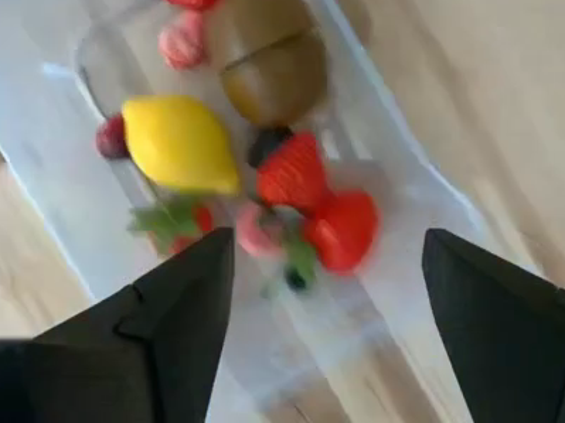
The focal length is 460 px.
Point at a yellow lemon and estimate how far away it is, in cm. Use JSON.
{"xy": [180, 145], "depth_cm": 20.5}
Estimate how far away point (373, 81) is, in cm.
23.9
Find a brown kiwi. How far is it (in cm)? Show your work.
Position in the image: (274, 51)
Opposite edges: (234, 107), (327, 60)
Size in pixels = √((327 - 234)² + (107 - 60)²) = 104 px
True size ≈ 4.5 cm
Depth = focal length × true size / size in pixels = 460 × 4.5 / 104 = 19.9 cm
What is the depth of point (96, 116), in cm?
24.2
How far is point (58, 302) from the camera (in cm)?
25.0
